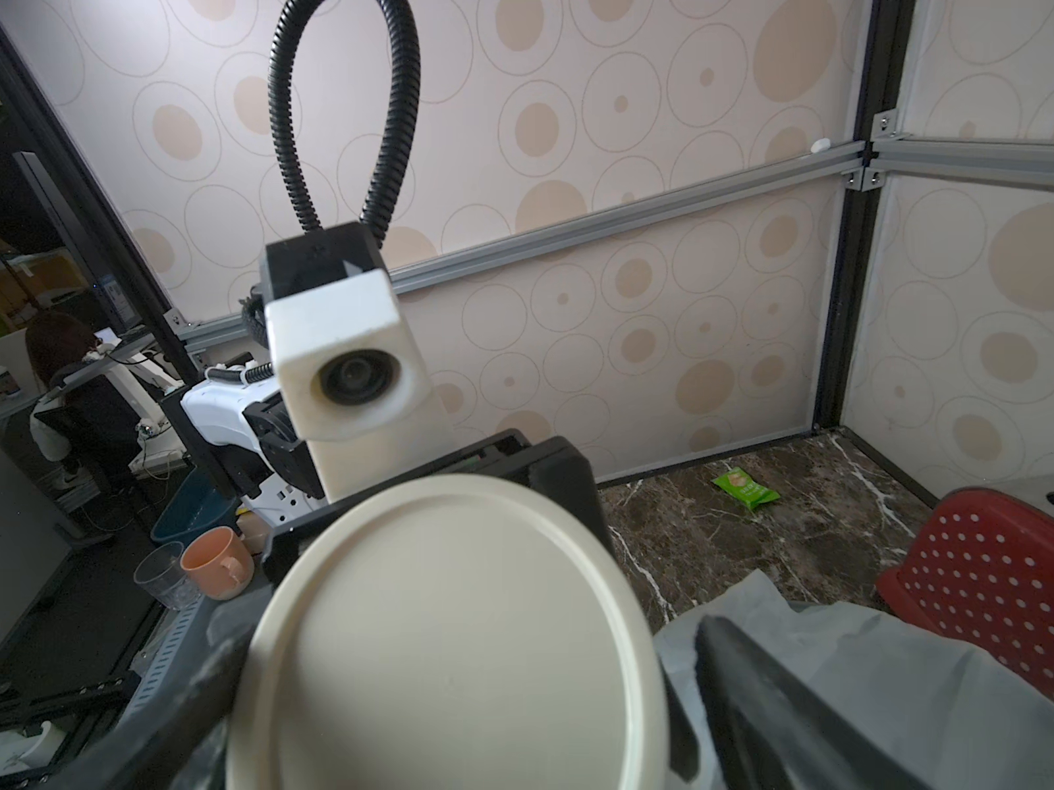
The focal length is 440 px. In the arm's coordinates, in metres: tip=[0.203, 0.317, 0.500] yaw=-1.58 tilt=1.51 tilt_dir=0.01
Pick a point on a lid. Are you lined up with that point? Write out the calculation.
Lid: pixel (451, 656)
Going straight down, the gripper lands at: (485, 645)
Gap right in the picture ≈ -0.007 m
Gap up in the picture ≈ -0.003 m
Picture right, in the arm's axes = (cos(yaw), sin(yaw)) = (cos(-1.58), sin(-1.58)) = (-0.009, -1.000)
Picture up, in the arm's axes = (-sin(yaw), cos(yaw)) = (1.000, -0.009)
Move = gap right × picture right + gap up × picture up = -0.007 × (-0.009, -1.000) + (-0.003) × (1.000, -0.009) = (-0.003, 0.007) m
New position = tip + move = (0.203, 0.317) + (-0.003, 0.007) = (0.200, 0.324) m
Length of the move = √((-0.003)² + 0.007²) = 0.008 m
Lined up (within 0.02 m)? 0.008 < 0.02, so yes
